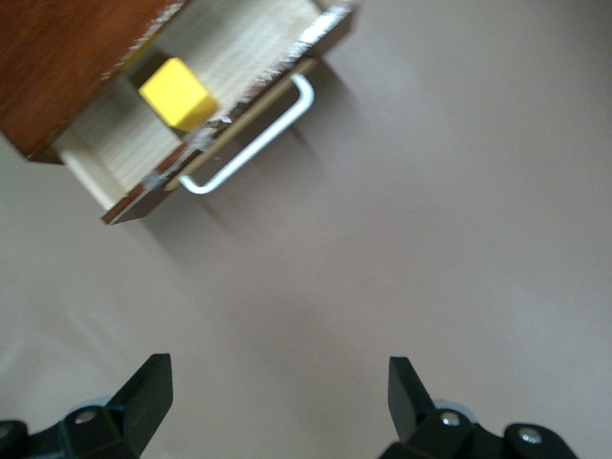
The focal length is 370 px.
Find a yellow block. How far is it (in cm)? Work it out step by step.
Position in the image: (175, 93)
Edges: (158, 115), (197, 80)
Size in pixels = √((197 - 158)² + (115 - 80)²) = 52 px
Actual size ≈ 5.2 cm
Distance = focal length × actual size / size in pixels = 370 × 5.2 / 52 = 37.0 cm
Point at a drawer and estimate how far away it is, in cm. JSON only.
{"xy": [245, 48], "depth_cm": 40.3}
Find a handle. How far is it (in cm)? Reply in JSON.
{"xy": [304, 100], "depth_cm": 38.0}
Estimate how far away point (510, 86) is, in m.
0.50
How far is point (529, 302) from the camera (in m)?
0.53
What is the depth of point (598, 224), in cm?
51.3
